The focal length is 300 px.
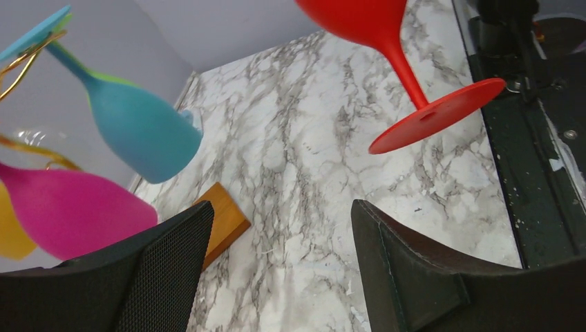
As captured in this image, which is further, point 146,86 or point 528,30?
point 146,86

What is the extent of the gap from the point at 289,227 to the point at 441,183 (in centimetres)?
21.7

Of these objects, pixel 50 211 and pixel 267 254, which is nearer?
pixel 50 211

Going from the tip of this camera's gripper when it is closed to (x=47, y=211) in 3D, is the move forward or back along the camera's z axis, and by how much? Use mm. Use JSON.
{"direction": "forward", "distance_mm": 84}

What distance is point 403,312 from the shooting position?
81 millimetres

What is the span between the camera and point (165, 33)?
87.7 centimetres

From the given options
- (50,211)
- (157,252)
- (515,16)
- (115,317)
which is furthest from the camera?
(515,16)

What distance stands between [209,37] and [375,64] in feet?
1.753

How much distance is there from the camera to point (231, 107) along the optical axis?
0.714 meters

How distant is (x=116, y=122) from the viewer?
0.949 feet

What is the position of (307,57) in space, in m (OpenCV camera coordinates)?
(0.028, -0.263, 0.697)

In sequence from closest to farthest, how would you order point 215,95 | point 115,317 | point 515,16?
point 115,317
point 515,16
point 215,95

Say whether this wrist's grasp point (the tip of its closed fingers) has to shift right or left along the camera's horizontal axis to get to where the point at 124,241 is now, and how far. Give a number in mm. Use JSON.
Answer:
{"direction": "left", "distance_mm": 45}

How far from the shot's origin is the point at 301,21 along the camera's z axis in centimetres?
78.8

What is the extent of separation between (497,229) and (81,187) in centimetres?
41.0

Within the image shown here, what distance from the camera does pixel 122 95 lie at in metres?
0.293

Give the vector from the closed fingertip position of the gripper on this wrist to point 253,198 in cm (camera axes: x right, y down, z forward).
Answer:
(-6.4, 3.1, 36.0)

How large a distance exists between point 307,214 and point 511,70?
355 mm

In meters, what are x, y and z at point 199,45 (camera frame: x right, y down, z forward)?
(-0.291, -0.372, 0.897)

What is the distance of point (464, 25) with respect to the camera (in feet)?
1.736

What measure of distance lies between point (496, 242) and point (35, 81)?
806mm

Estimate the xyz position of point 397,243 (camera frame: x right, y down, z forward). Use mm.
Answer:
(30, 22, 89)

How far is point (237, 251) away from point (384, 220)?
1.264 ft

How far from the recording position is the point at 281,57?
2.461ft

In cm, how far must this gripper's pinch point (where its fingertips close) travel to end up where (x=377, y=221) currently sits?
5.4

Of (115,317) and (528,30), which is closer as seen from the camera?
(115,317)

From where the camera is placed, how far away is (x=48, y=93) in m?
0.593
